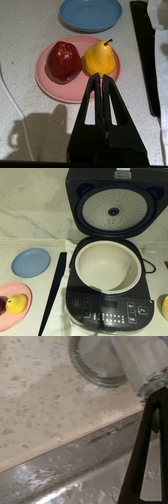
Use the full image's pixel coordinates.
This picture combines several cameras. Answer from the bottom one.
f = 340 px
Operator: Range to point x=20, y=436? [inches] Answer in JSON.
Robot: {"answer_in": 10}
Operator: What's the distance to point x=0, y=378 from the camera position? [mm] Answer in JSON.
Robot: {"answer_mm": 246}
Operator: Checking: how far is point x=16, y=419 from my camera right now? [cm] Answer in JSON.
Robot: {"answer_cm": 24}
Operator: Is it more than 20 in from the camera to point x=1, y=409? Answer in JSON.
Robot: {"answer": false}
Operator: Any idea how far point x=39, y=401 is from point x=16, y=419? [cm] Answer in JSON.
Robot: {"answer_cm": 2}
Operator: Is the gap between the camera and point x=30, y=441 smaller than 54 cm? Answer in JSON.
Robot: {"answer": true}
